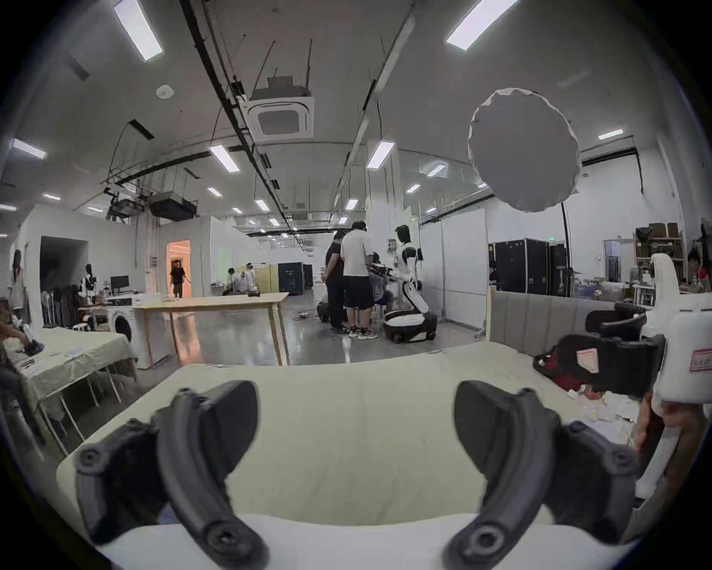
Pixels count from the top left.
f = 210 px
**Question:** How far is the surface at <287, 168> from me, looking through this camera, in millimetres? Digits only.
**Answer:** 6892

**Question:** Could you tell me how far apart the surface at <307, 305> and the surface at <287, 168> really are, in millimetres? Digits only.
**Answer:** 5250

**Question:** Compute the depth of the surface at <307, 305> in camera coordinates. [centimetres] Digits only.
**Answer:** 587.4

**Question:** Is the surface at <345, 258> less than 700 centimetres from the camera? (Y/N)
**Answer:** Y

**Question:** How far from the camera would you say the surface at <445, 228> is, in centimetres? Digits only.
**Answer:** 331.5

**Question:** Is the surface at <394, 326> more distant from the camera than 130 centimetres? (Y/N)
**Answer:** Y

